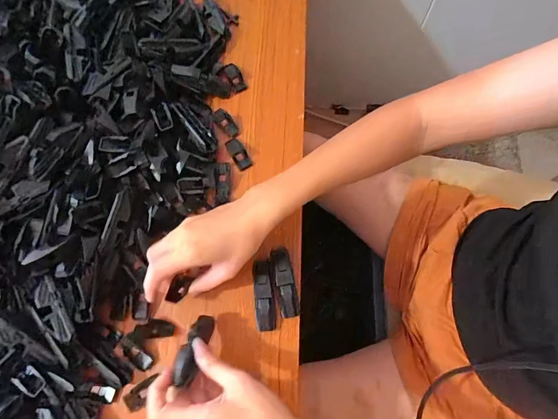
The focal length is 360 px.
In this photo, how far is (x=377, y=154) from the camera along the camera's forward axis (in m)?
0.359

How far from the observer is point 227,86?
46.3 cm

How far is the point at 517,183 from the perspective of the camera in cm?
83.0

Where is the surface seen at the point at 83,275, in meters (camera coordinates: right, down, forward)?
(-0.195, 0.066, 0.359)

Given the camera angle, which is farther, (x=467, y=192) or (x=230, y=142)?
(x=467, y=192)

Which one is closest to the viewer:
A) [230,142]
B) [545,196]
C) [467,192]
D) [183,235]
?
[183,235]

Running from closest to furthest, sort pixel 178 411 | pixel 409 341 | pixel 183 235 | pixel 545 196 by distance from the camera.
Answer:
pixel 178 411 < pixel 183 235 < pixel 409 341 < pixel 545 196

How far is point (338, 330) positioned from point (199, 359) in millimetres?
481

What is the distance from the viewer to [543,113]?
287 millimetres

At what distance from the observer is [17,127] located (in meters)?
0.357

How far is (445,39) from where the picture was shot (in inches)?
33.92

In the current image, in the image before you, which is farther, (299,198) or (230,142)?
(230,142)

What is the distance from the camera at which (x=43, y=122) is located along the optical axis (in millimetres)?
369

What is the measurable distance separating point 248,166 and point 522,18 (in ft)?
2.740

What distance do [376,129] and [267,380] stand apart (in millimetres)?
275

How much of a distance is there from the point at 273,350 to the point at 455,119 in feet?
0.945

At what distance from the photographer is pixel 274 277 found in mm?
377

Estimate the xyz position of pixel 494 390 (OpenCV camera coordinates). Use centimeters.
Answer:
(28.1, 23.5, 47.1)

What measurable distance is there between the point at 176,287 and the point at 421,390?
1.187 ft

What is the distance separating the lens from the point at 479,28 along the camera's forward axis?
2.750ft

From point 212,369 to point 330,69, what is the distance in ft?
3.129

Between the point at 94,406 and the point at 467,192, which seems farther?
the point at 467,192

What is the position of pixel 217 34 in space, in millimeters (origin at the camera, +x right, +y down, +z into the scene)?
(-82, -234, 481)
